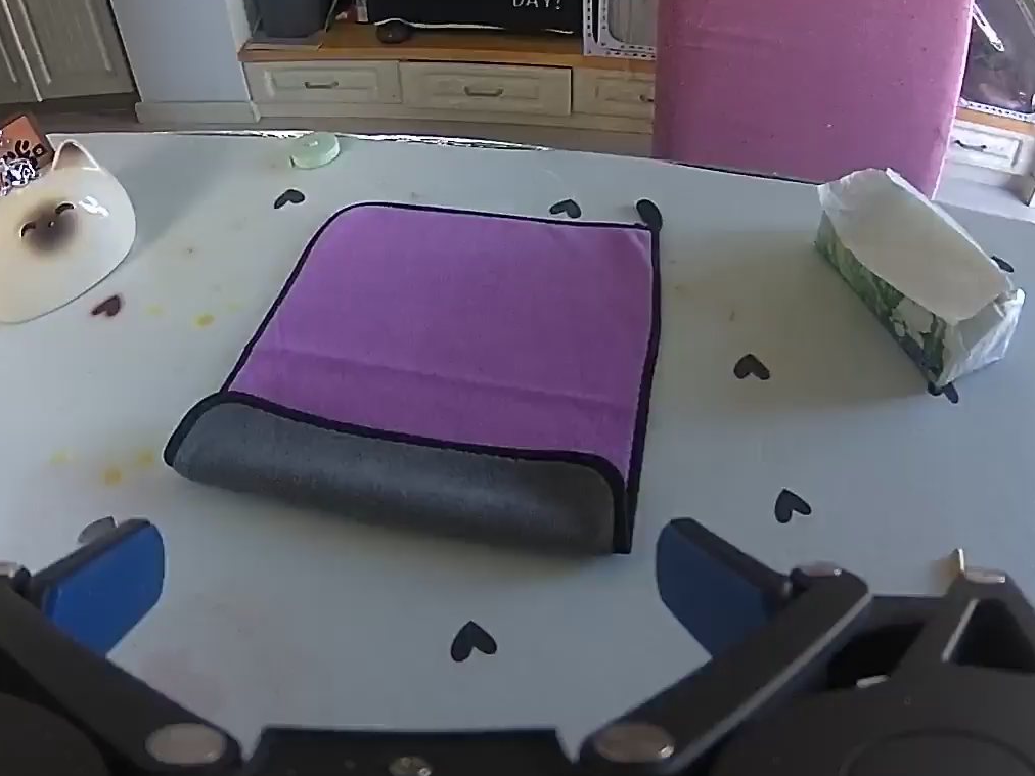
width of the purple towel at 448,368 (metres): 0.295
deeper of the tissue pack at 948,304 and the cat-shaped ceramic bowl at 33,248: cat-shaped ceramic bowl
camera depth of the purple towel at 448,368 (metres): 0.540
